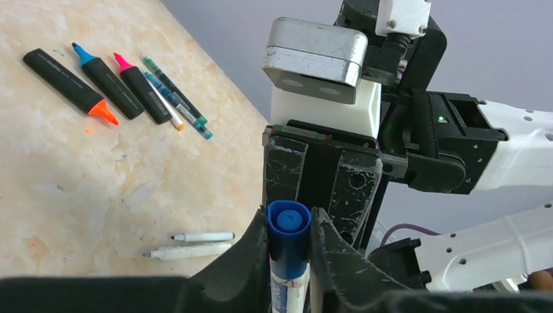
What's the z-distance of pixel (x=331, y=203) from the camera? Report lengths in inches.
7.4 in.

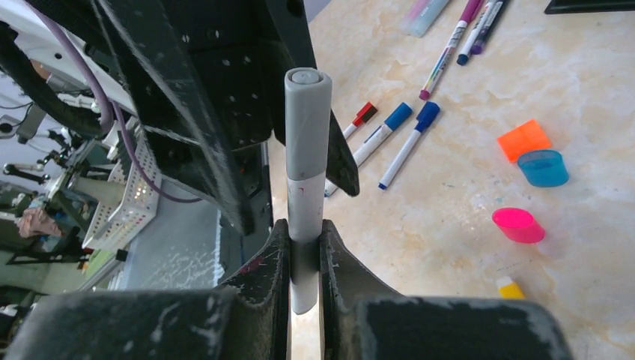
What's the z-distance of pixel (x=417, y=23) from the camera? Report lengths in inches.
16.0 in.

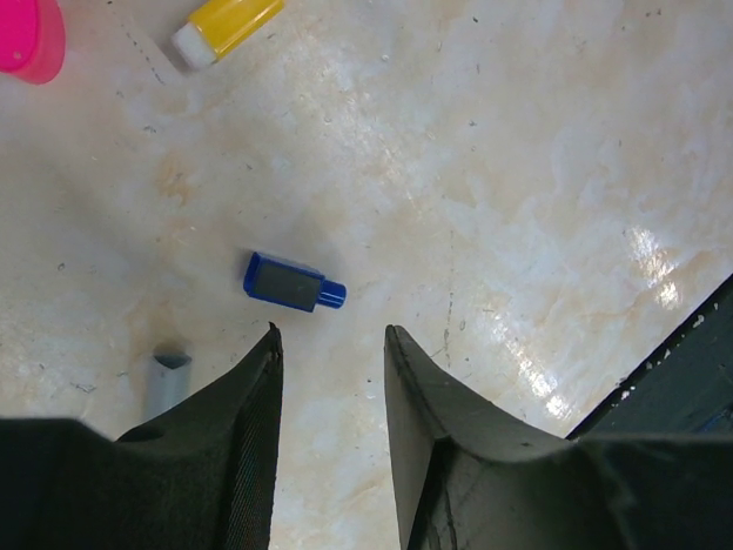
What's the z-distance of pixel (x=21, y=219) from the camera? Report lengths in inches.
5.4 in.

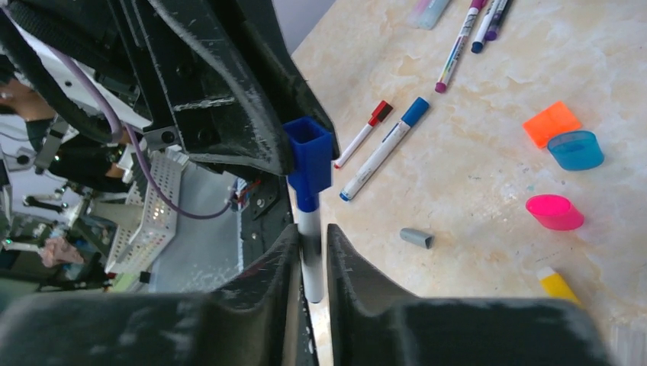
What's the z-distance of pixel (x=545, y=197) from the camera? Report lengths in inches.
8.5 in.

